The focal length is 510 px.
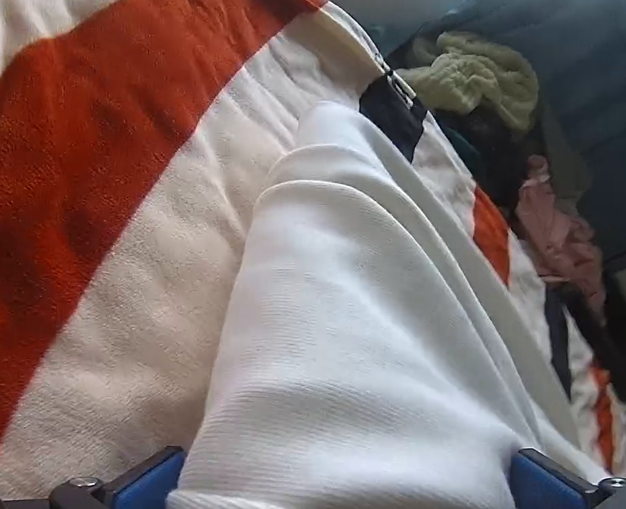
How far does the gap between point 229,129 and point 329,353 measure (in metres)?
0.191

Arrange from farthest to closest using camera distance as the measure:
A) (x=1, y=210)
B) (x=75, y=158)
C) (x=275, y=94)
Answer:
1. (x=275, y=94)
2. (x=75, y=158)
3. (x=1, y=210)

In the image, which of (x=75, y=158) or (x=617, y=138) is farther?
(x=617, y=138)

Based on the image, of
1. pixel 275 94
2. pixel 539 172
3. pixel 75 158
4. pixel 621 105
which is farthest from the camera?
pixel 621 105

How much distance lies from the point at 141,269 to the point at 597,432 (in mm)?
738

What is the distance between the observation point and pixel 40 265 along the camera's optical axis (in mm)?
144

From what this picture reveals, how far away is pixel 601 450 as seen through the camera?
0.633 m

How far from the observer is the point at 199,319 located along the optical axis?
0.618 feet

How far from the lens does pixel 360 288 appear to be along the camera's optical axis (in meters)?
0.159

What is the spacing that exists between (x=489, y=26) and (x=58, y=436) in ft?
5.405

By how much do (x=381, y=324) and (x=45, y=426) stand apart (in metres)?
0.102

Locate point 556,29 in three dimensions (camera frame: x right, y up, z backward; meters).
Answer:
(0.771, 0.777, -1.415)

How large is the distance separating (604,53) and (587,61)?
7.5 cm

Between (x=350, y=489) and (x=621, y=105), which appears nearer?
(x=350, y=489)

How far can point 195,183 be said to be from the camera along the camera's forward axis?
230mm

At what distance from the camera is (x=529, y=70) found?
1412mm

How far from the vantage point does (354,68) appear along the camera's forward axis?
533mm

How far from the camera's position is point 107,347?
15.0 cm

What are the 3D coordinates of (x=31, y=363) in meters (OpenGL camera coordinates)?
(-0.081, -0.028, -0.126)

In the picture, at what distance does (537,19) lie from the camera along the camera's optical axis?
1.401 meters

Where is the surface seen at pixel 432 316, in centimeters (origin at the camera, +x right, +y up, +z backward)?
(3.9, -2.0, -16.3)

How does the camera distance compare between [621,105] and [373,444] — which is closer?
[373,444]

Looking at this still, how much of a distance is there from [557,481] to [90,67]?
23.6 cm
